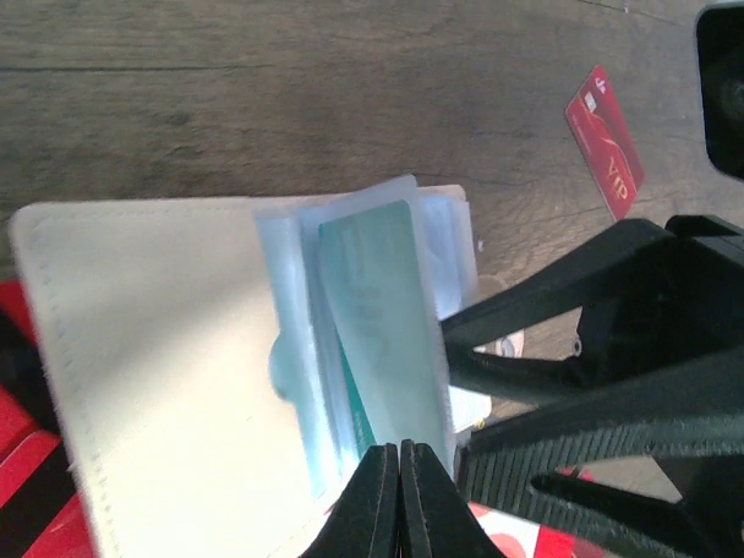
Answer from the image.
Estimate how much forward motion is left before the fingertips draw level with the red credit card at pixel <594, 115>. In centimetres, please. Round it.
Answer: 23
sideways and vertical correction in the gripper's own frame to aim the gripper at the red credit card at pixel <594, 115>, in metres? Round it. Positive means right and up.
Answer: (+0.12, +0.05)
